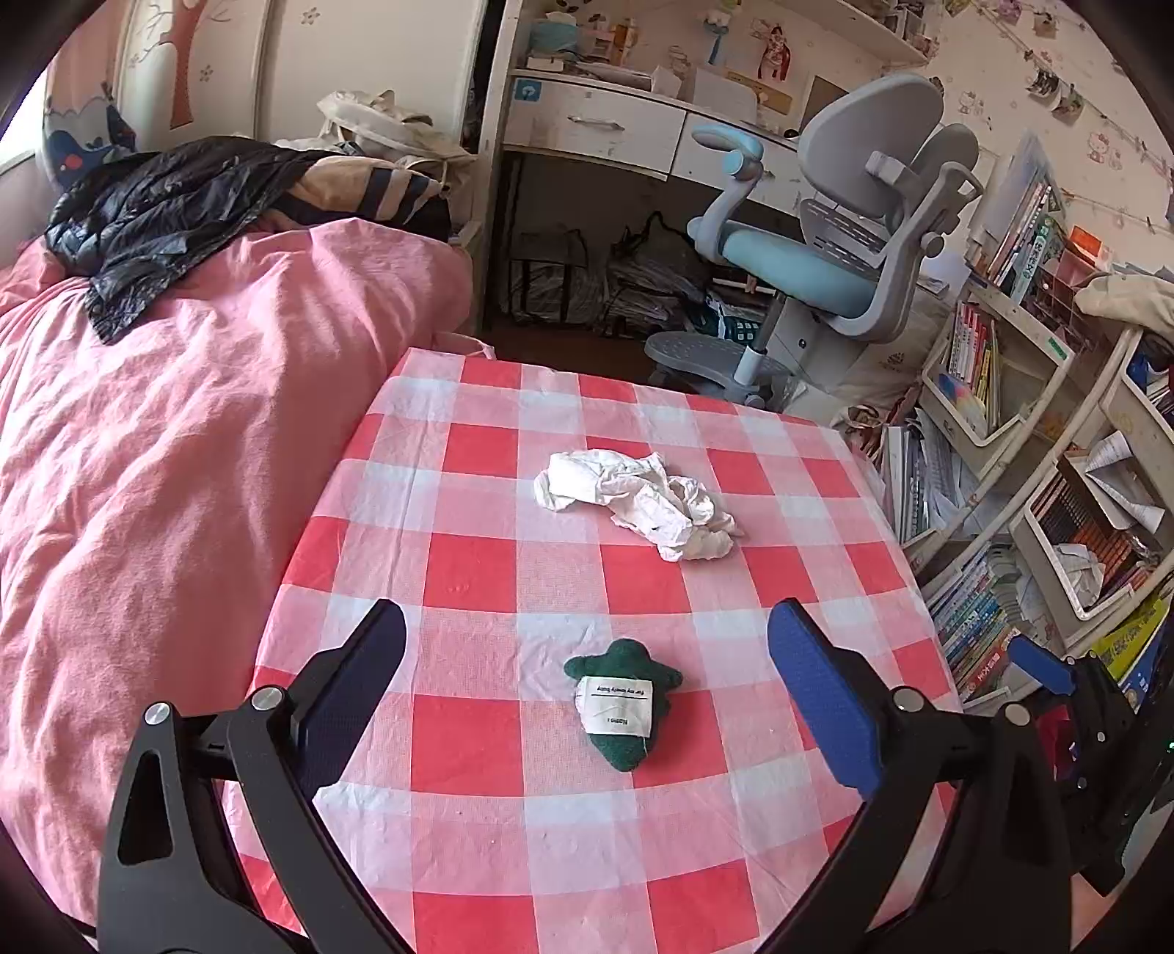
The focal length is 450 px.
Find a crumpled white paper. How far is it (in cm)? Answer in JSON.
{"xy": [638, 503], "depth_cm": 30.4}
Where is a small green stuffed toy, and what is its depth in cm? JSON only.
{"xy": [622, 700], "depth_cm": 20.6}
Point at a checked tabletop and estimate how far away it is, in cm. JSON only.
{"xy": [469, 579], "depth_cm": 26.5}
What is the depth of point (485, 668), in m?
0.227
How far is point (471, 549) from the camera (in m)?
0.279
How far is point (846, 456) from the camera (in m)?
0.446
